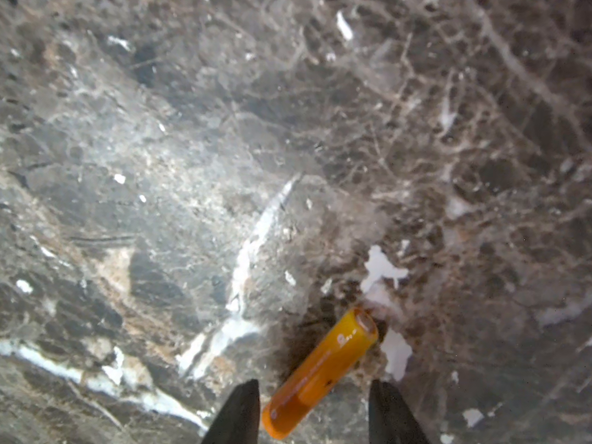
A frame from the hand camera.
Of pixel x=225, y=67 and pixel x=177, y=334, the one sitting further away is pixel x=177, y=334.
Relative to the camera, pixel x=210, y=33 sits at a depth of 0.087 m.
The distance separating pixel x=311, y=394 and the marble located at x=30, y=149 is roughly 0.106 m.
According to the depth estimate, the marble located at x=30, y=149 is 0.107 m from the camera.
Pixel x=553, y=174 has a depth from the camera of 0.081 m.
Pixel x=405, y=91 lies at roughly 0.082 m from the camera.
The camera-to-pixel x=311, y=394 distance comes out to 0.102 m.
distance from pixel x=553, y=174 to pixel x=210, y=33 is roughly 0.090 m
